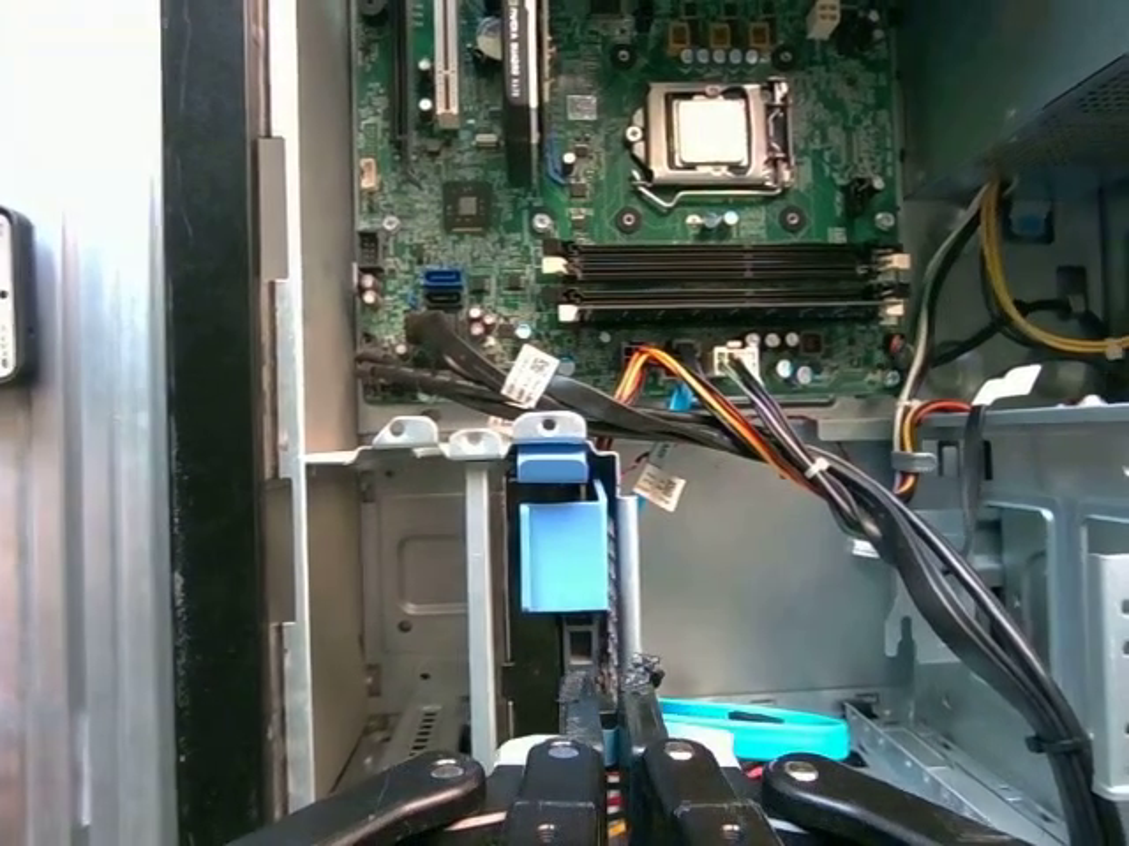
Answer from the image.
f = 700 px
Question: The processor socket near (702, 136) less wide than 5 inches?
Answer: yes

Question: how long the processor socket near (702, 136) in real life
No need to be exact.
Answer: 3 inches

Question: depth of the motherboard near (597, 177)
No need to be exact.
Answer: 12 inches

